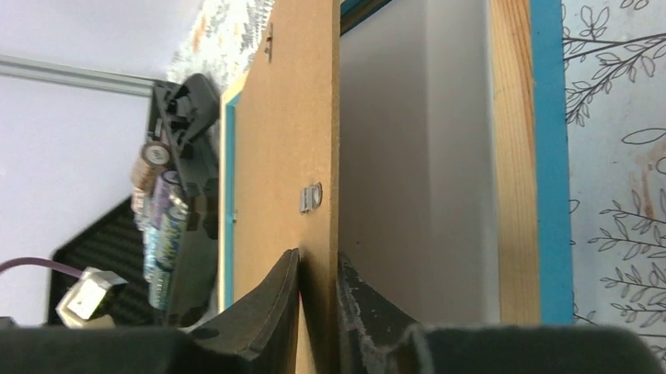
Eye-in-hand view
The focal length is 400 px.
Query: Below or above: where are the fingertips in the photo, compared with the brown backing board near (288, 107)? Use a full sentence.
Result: The fingertips appear below the brown backing board near (288, 107) in the photo.
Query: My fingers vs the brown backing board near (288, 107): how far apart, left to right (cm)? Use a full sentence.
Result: For the fingers to line up with the brown backing board near (288, 107), the hand should shift 1.2 cm left.
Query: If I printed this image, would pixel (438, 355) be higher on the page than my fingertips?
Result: No.
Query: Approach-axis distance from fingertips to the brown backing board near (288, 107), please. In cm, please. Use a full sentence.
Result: The approach-axis offset between the TCP and the brown backing board near (288, 107) is 6.3 cm.
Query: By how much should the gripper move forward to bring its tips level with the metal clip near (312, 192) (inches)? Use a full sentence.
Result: Projected onto the approach axis, the distance from the fingertips to the metal clip near (312, 192) comes to 0.3 in.
